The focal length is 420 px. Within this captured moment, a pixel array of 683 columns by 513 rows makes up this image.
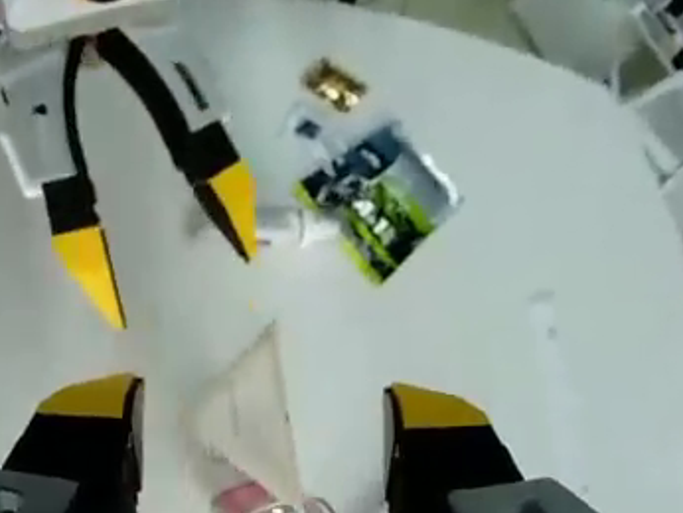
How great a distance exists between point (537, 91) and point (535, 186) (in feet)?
0.78

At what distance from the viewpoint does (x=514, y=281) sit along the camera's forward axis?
431 mm

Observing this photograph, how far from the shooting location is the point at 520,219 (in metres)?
0.47

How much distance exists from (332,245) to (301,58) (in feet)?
0.75

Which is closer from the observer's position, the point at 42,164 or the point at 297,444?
the point at 42,164

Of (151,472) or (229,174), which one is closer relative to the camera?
(229,174)

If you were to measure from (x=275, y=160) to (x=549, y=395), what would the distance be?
376 mm

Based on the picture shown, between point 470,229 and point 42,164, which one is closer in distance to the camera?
point 42,164

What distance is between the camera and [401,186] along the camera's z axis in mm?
407

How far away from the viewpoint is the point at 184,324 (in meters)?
0.28

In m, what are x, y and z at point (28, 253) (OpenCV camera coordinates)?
(-0.231, 0.006, 0.250)

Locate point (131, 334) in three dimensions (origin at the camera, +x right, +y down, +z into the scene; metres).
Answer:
(-0.145, 0.060, 0.266)

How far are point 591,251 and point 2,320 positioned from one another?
66.1 cm

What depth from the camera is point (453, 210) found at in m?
0.43

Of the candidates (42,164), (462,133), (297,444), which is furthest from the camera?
(462,133)

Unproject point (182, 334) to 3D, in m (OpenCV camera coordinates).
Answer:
(-0.111, 0.059, 0.282)

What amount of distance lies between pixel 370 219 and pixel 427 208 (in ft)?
0.23

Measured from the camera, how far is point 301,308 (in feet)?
1.07

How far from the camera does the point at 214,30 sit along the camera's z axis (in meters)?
0.40

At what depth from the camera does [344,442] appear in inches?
11.80

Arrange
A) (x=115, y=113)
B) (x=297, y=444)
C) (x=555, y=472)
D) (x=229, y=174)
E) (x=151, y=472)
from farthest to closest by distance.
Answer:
(x=555, y=472), (x=115, y=113), (x=297, y=444), (x=151, y=472), (x=229, y=174)

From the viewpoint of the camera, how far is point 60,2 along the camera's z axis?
0.318 feet

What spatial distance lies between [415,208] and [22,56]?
0.35 meters
